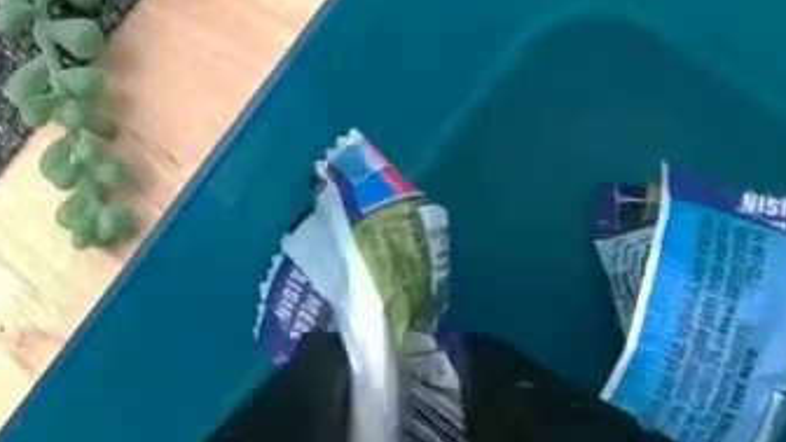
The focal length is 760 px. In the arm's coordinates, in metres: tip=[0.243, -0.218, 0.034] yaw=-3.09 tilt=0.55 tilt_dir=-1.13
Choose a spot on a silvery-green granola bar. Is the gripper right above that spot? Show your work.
Silvery-green granola bar: pixel (384, 277)
Going straight down, the gripper lands at: (406, 361)
Offset right in the picture ~ -0.001 m
Offset up in the picture ~ 0.011 m
Picture right, in the arm's axes = (cos(yaw), sin(yaw)) = (cos(-3.09), sin(-3.09)) = (-0.999, -0.052)
Picture up, in the arm's axes = (-sin(yaw), cos(yaw)) = (0.052, -0.999)
Move = offset right * picture right + offset up * picture up = -0.001 * (-0.999, -0.052) + 0.011 * (0.052, -0.999) = (0.002, -0.011) m
Goal = tip + move = (0.243, -0.218) + (0.002, -0.011) = (0.245, -0.229) m
Length of the move = sqrt(0.002**2 + (-0.011)**2) = 0.011 m
Lined up (within 0.02 m)? 0.011 < 0.02, so yes
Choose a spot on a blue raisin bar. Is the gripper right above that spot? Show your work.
Blue raisin bar: pixel (740, 335)
Going straight down, the gripper lands at: (406, 361)
Offset right in the picture ~ 0.046 m
Offset up in the picture ~ 0.004 m
Picture right, in the arm's axes = (cos(yaw), sin(yaw)) = (cos(-3.09), sin(-3.09)) = (-0.999, -0.052)
Picture up, in the arm's axes = (-sin(yaw), cos(yaw)) = (0.052, -0.999)
Move = offset right * picture right + offset up * picture up = 0.046 * (-0.999, -0.052) + 0.004 * (0.052, -0.999) = (-0.046, -0.006) m
Goal = tip + move = (0.243, -0.218) + (-0.046, -0.006) = (0.197, -0.224) m
Length of the move = sqrt((-0.046)**2 + (-0.006)**2) = 0.046 m
Lined up (within 0.02 m)? 0.046 >= 0.02, so no
